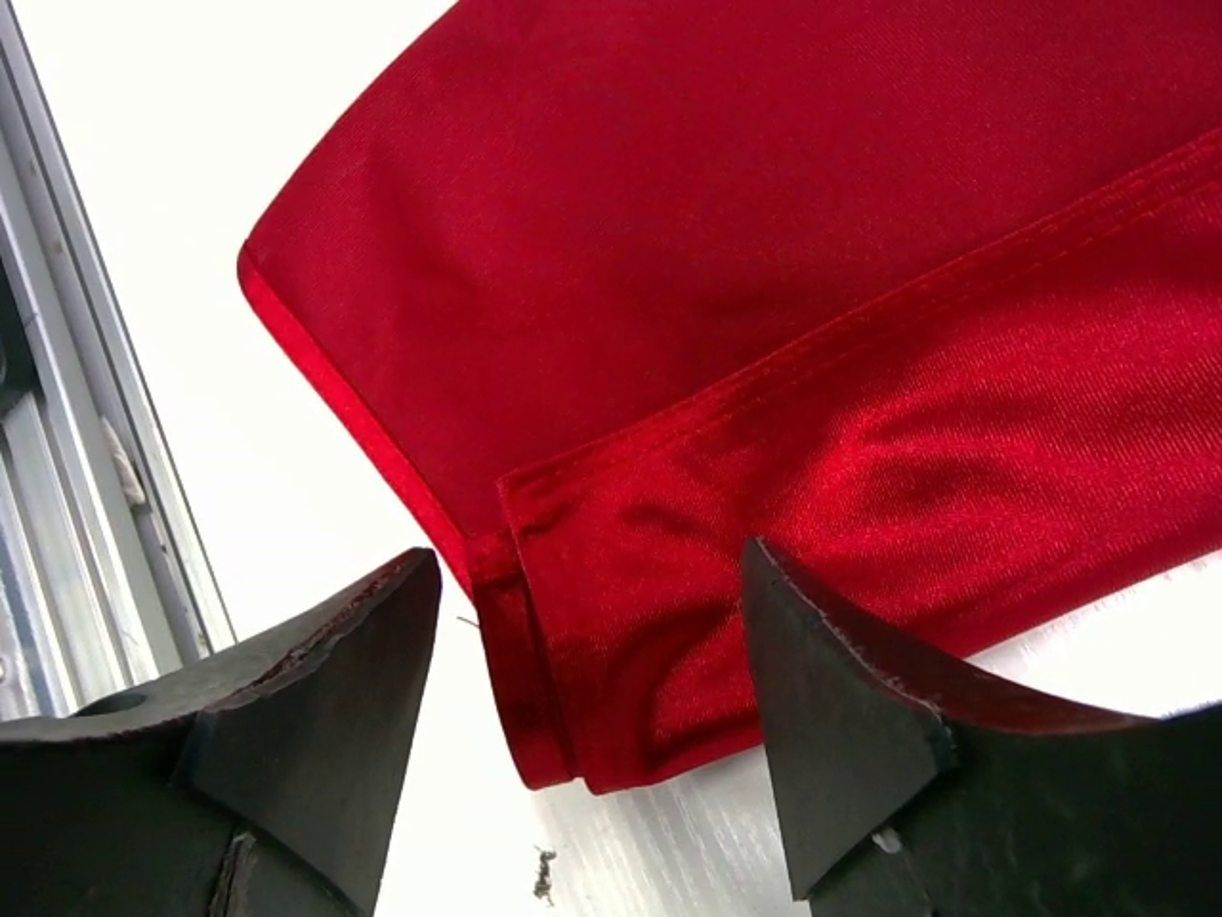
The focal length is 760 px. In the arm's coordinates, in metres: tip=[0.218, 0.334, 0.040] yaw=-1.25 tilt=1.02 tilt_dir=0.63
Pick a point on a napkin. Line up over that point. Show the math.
Napkin: at (764, 249)
Going straight down, the gripper lands at: (597, 560)
Gap right in the picture ≈ 0.035 m
Gap up in the picture ≈ 0.060 m
Picture right, in the arm's axes = (cos(yaw), sin(yaw)) = (cos(-1.25), sin(-1.25)) = (0.315, -0.949)
Picture up, in the arm's axes = (-sin(yaw), cos(yaw)) = (0.949, 0.315)
Move = gap right * picture right + gap up * picture up = 0.035 * (0.315, -0.949) + 0.060 * (0.949, 0.315) = (0.068, -0.014) m
Goal = tip + move = (0.218, 0.334) + (0.068, -0.014) = (0.286, 0.320) m
Length of the move = sqrt(0.068^2 + (-0.014)^2) = 0.069 m
Lined up before the move (within 0.02 m)? 0.069 >= 0.02, so no
